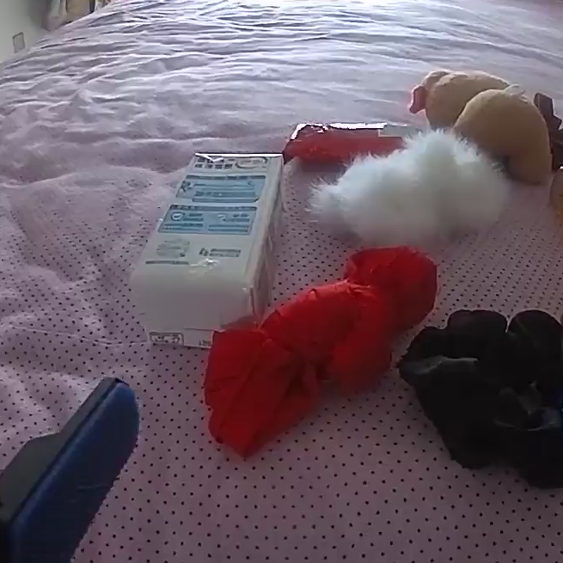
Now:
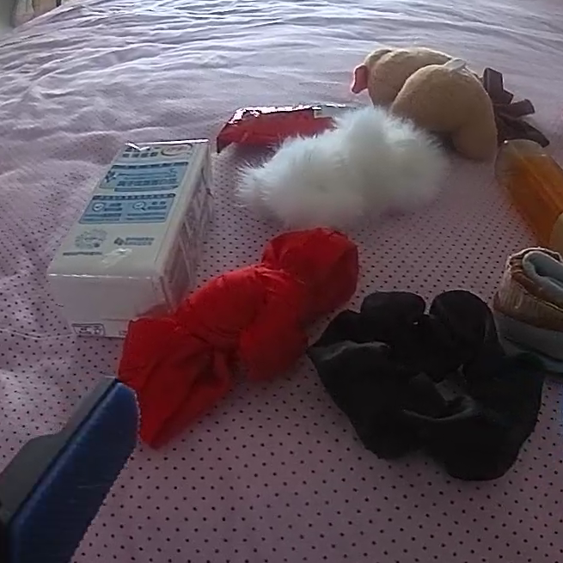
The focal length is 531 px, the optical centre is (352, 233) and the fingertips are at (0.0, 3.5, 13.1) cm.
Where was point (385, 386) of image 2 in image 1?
[477, 399]
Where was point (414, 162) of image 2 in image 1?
[480, 184]
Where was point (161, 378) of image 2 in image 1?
[253, 388]
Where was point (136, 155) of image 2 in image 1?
[209, 166]
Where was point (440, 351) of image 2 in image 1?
[522, 368]
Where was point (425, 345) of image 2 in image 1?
[507, 361]
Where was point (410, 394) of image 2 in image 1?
[499, 406]
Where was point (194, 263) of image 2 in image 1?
[272, 276]
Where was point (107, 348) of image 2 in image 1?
[186, 357]
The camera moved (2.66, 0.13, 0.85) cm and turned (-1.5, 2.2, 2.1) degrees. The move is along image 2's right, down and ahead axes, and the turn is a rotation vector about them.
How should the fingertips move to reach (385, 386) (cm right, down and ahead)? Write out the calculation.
Same point in image 1: (477, 399)
Lens distortion: too large to triangulate
Depth ≈ 16.5 cm
Right of the camera ≈ 1.1 cm
Down from the camera ≈ 4.9 cm
From the fingertips = (right, down, depth) − fingertips = (1.1, 4.9, 16.5) − (0.0, 3.5, 13.1) = (1.1, 1.4, 3.4) cm
Would the fingertips close on that exact spot? no
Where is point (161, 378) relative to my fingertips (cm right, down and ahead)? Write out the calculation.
Same point in image 1: (253, 388)
Lens distortion: too large to triangulate
Depth ≈ 17.1 cm
Right of the camera ≈ -6.6 cm
Down from the camera ≈ 5.0 cm
From the fingertips = (right, down, depth) − fingertips = (-6.6, 5.0, 17.1) − (0.0, 3.5, 13.1) = (-6.6, 1.5, 4.0) cm
Would the fingertips close on that exact spot? no
